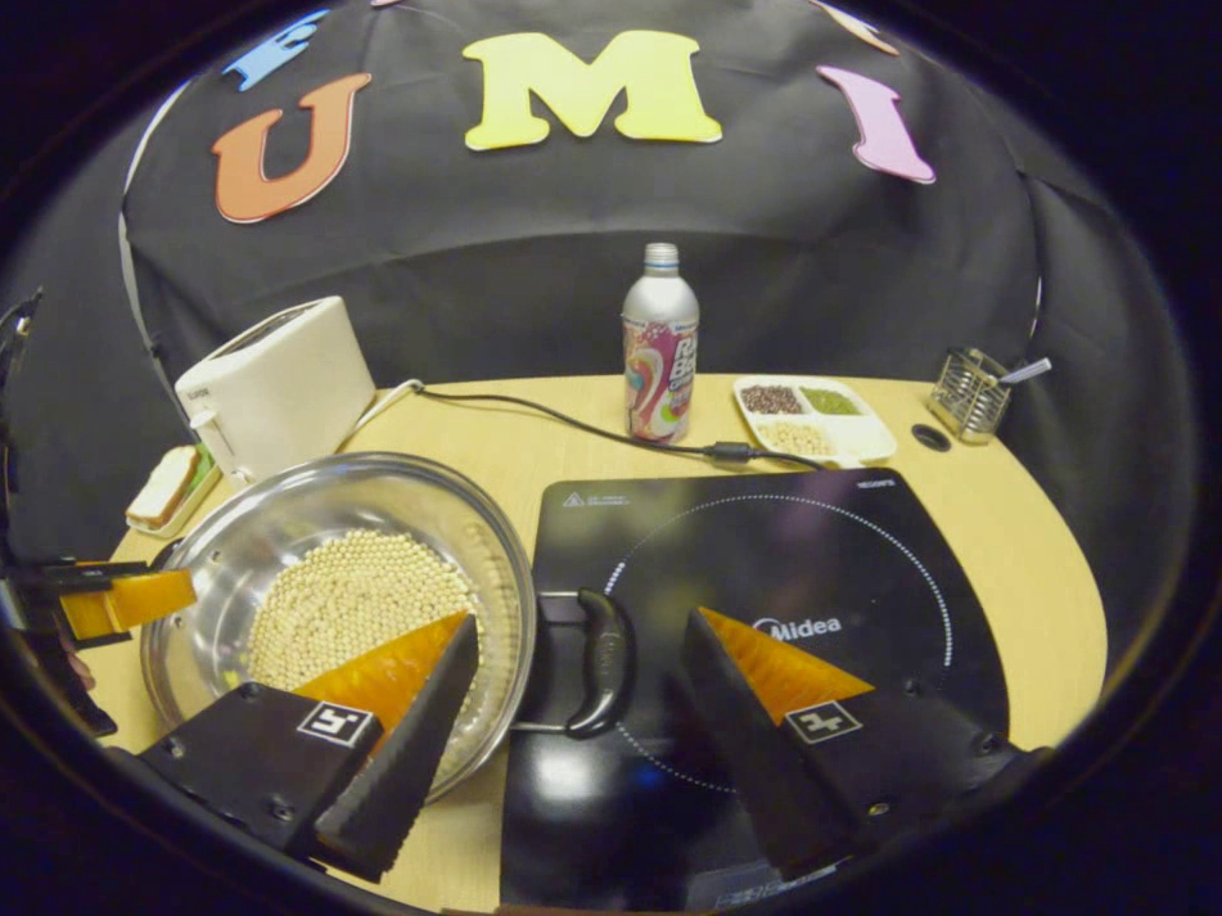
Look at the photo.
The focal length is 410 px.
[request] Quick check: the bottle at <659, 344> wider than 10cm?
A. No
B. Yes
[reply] A
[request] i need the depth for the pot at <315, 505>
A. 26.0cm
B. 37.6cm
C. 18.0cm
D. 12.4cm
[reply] A
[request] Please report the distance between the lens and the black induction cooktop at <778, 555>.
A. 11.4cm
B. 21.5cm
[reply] B
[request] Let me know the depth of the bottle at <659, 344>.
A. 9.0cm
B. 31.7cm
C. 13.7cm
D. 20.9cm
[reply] B
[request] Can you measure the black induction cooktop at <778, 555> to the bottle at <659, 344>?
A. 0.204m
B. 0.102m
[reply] A
